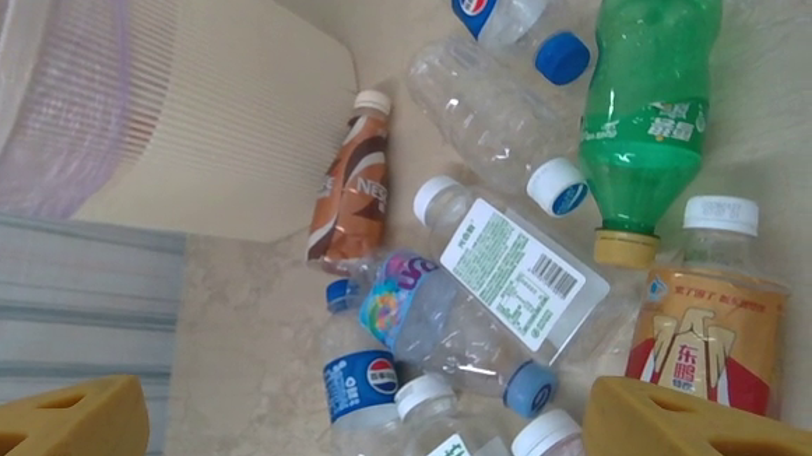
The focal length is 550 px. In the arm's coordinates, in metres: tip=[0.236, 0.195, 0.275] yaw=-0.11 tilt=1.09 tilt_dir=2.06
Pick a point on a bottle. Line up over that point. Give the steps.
Bottle: at (646, 123)
Spot straight below the gripper: (767, 405)
Offset right in the picture ≈ -0.014 m
Offset up in the picture ≈ 0.133 m
Picture right, in the arm's axes = (cos(yaw), sin(yaw)) = (cos(-0.11), sin(-0.11)) = (0.994, -0.110)
Picture up, in the arm's axes = (-sin(yaw), cos(yaw)) = (0.110, 0.994)
Move = offset right × picture right + offset up × picture up = -0.014 × (0.994, -0.110) + 0.133 × (0.110, 0.994) = (0.001, 0.134) m
Goal = tip + move = (0.236, 0.195) + (0.001, 0.134) = (0.237, 0.329) m
Distance to move = √(0.001² + 0.134²) = 0.134 m
Lined up before the move (within 0.02 m)? 0.134 ≥ 0.02, so no
